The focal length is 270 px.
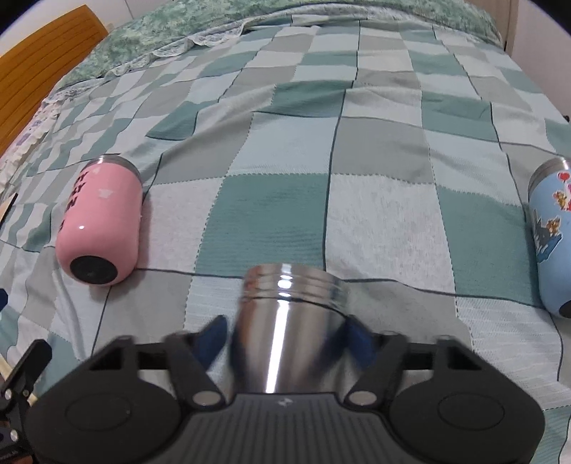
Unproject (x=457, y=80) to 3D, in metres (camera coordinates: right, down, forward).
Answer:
(0.274, -0.285, 0.289)

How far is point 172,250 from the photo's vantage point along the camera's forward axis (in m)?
0.220

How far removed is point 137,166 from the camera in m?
0.292

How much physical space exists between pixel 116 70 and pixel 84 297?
0.892 m

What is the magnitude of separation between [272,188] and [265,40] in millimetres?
501

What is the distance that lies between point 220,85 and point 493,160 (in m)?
0.416

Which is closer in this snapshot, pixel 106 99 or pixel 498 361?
pixel 498 361

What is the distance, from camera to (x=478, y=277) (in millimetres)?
161

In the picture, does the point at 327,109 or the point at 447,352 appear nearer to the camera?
the point at 447,352

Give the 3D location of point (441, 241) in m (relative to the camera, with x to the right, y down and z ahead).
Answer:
(0.120, -0.012, 0.182)

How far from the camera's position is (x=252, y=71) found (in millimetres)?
379

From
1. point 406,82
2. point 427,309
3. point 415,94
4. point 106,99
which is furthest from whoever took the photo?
point 106,99

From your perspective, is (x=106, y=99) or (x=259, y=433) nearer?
(x=259, y=433)

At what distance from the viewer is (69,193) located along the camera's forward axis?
33.1 centimetres

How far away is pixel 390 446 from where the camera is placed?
0.041m

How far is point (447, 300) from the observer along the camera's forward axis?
15.9 centimetres

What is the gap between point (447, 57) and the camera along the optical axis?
33.2 cm

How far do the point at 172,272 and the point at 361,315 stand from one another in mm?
153

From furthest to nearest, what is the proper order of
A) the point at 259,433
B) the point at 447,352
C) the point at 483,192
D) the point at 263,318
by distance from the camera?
the point at 483,192 > the point at 263,318 > the point at 447,352 > the point at 259,433

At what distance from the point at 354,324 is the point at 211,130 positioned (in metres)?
0.284

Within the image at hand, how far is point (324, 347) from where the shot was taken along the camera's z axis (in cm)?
10.8

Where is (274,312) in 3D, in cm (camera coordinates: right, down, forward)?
(-0.6, 2.4, 11.1)

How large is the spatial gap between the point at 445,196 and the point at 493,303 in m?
0.102
